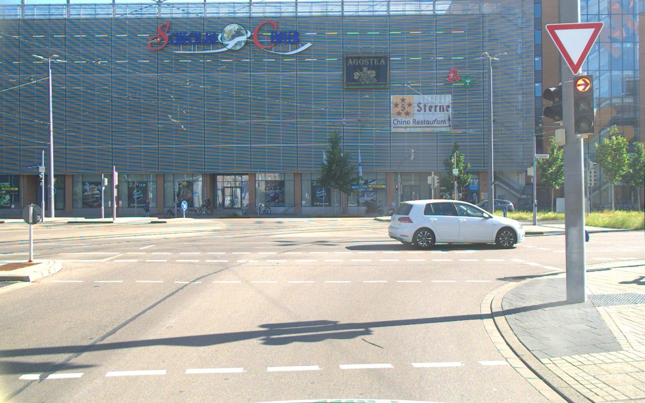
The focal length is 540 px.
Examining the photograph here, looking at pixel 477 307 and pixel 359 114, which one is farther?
pixel 359 114

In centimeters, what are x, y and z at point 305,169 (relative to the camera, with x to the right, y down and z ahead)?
(-258, -314, 6253)

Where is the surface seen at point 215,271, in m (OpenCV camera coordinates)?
(-2.33, 1.44, 11.27)

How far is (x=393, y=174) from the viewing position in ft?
207

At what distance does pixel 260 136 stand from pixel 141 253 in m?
49.1

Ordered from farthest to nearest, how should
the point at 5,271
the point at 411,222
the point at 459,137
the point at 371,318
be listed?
the point at 459,137 > the point at 411,222 > the point at 5,271 > the point at 371,318

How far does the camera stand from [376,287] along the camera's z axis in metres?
9.49

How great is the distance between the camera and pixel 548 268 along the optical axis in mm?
12273

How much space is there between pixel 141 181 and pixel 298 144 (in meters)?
18.8

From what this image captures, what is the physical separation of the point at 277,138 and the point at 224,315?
5628cm

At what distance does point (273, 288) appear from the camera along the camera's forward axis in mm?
9201

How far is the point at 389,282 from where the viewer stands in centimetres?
1002

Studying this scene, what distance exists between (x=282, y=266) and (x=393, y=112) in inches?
2054

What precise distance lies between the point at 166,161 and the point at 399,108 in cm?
2775

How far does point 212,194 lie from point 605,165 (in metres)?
41.7

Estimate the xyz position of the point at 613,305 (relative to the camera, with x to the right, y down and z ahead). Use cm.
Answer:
(399, 143, 756)

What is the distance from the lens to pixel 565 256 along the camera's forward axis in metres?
14.5

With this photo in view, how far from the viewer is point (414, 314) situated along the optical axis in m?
7.42

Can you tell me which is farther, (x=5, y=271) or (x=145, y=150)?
(x=145, y=150)

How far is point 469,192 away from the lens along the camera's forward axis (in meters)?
62.9

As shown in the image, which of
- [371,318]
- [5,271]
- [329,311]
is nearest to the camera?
[371,318]

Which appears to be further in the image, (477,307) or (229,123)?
(229,123)

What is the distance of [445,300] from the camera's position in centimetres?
853
